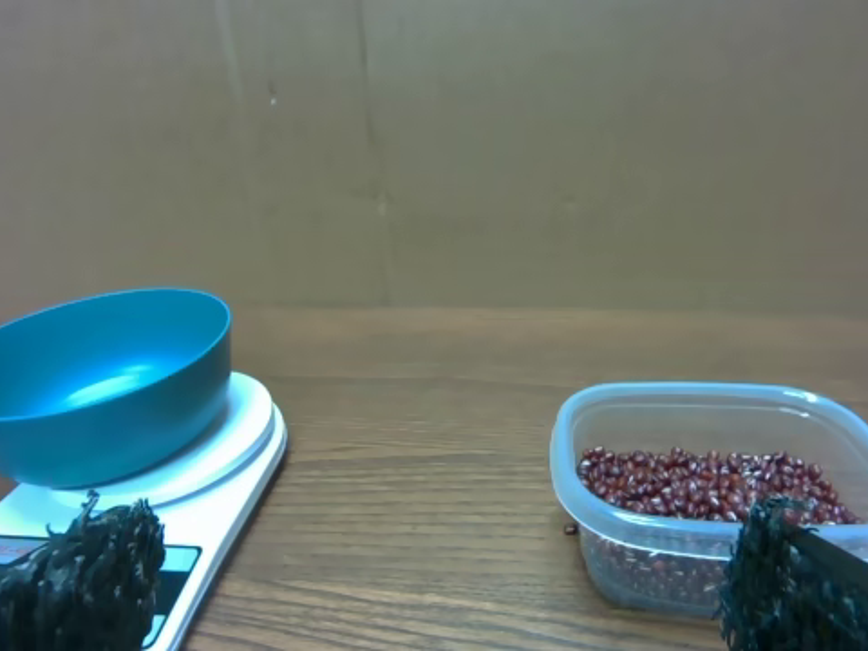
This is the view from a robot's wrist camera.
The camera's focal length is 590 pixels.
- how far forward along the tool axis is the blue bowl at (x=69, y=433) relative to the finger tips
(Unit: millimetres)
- 176 mm.
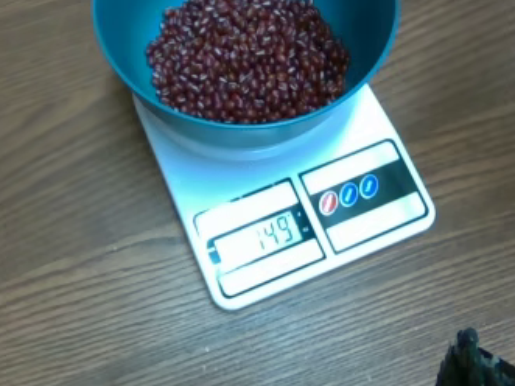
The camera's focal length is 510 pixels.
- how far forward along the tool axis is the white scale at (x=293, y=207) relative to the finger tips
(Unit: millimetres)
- 211 mm.
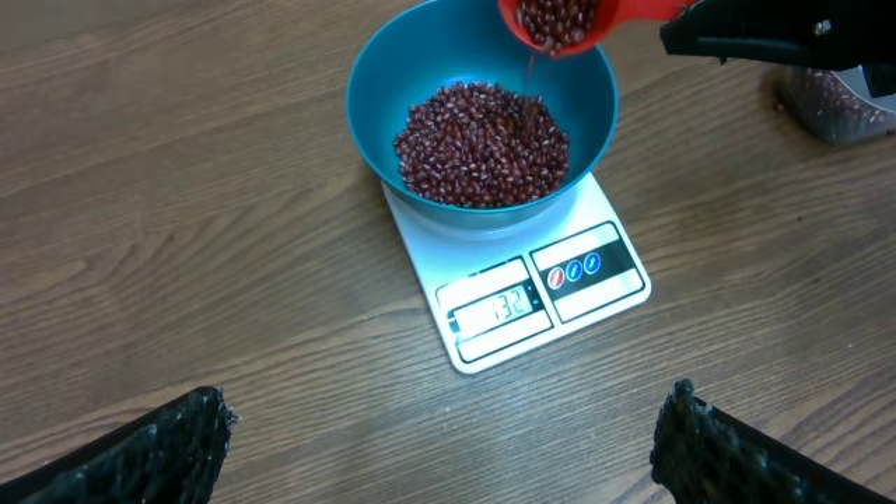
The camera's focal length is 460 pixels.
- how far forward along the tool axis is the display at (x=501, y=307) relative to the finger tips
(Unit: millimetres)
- 198 mm.
